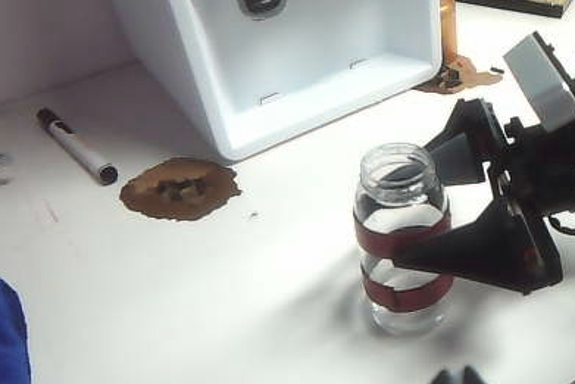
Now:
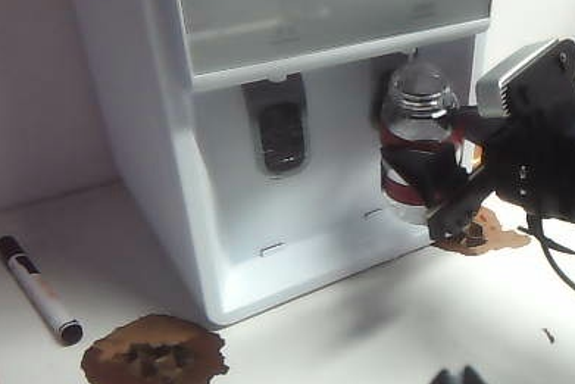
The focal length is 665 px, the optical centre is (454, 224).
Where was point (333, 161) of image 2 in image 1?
[312, 9]
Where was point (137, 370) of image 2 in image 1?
[166, 197]
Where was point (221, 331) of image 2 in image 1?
[233, 166]
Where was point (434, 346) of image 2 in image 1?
hidden
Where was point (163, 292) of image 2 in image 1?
[182, 141]
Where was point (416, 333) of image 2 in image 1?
hidden
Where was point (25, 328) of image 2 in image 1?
[70, 175]
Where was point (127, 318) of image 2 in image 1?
[154, 162]
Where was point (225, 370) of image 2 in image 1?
[239, 192]
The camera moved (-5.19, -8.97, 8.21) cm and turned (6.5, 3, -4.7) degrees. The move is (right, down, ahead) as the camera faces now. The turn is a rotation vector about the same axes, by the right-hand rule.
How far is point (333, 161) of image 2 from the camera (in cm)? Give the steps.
In image 1: (312, 9)
Lens distortion: small
With the camera's turn undone = (312, 9) rotated by (-6.5, -3, 4.7) degrees = (295, 76)
Shift in y = 76 - 161 = -85 px
Pixels from centre = 76 - 224 = -148 px
Depth = (focal length * move down - pixels from centre * move ahead) / shift = (665 * (-8.97) - (-148) * 8.21) / (-85) = (-5965.05 - (-1215.08)) / (-85) = -4749.97 / (-85) = 55.9 cm
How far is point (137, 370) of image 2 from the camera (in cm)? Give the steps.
In image 1: (166, 197)
Lens distortion: small
With the camera's turn undone = (166, 197) rotated by (-6.5, -3, 4.7) degrees = (124, 247)
Shift in y = 247 - 370 = -123 px
Pixels from centre = 247 - 224 = 23 px
Depth = (focal length * move down - pixels from centre * move ahead) / shift = (665 * (-8.97) - 23 * 8.21) / (-123) = (-5965.05 - 188.83) / (-123) = -6153.88 / (-123) = 50.0 cm
